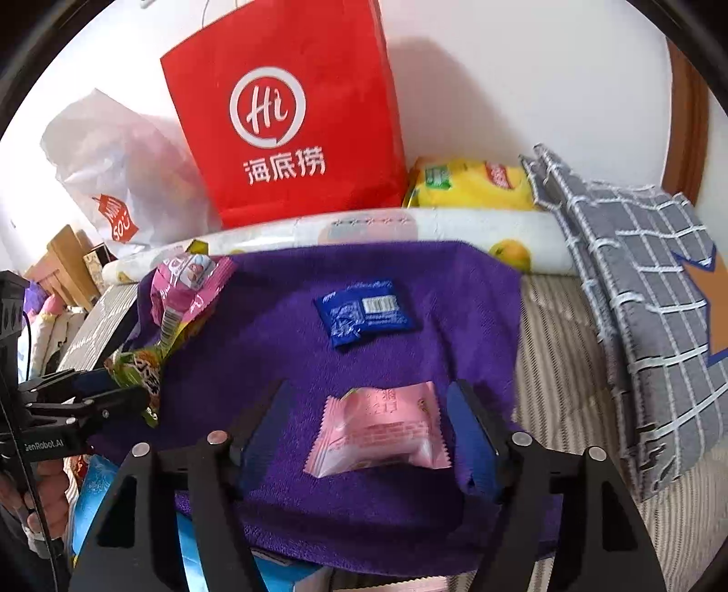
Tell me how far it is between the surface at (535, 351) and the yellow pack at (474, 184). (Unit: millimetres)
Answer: 178 mm
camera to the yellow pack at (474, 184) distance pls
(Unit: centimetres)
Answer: 25.3 cm
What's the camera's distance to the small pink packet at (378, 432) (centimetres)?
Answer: 12.1 cm
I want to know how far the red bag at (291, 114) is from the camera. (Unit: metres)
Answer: 0.198 m
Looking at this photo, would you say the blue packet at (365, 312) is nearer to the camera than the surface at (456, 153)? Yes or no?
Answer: yes
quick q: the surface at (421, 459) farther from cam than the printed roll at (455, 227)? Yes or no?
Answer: no
